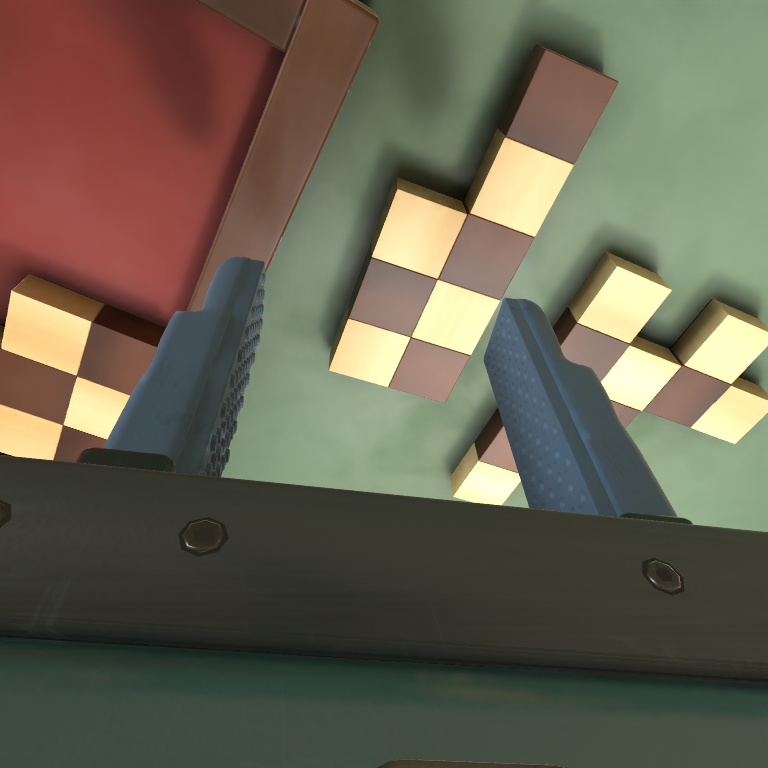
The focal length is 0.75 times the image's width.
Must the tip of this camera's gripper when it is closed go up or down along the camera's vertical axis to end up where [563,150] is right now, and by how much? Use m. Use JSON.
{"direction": "up", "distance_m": 0.050}

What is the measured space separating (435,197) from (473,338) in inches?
2.04

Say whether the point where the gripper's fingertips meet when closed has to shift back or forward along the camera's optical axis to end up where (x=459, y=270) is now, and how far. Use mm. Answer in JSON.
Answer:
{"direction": "forward", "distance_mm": 40}

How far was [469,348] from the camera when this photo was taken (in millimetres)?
210

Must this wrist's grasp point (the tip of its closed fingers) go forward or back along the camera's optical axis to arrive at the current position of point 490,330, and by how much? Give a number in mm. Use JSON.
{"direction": "forward", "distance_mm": 69}

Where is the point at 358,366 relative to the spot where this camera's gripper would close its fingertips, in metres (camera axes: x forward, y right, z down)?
(0.062, -0.009, 0.012)

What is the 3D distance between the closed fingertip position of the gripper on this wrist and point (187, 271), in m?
0.074

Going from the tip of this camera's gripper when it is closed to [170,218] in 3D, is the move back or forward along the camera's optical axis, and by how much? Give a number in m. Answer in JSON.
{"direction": "forward", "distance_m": 0.024}

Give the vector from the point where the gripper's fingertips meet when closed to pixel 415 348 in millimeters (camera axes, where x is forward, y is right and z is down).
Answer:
(58, 12, 6)

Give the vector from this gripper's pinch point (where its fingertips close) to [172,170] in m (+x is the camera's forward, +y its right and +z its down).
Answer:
(0.016, -0.060, -0.043)

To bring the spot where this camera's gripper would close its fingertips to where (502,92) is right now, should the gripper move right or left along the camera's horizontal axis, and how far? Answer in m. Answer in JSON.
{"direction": "right", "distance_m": 0.036}

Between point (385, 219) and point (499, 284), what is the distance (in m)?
0.045

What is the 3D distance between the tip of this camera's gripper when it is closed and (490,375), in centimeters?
3.3

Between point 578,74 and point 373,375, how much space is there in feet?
0.377

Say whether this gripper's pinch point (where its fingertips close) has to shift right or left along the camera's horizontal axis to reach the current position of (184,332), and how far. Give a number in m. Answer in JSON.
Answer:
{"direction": "left", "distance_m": 0.037}

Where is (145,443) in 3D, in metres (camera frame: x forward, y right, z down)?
(0.084, -0.035, 0.009)

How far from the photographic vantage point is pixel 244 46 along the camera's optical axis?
0.150 metres

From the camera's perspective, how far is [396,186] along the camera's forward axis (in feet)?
0.584

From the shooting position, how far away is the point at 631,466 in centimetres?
10.1

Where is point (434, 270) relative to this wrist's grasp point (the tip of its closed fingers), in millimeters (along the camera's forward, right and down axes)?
(40, 17, -19)
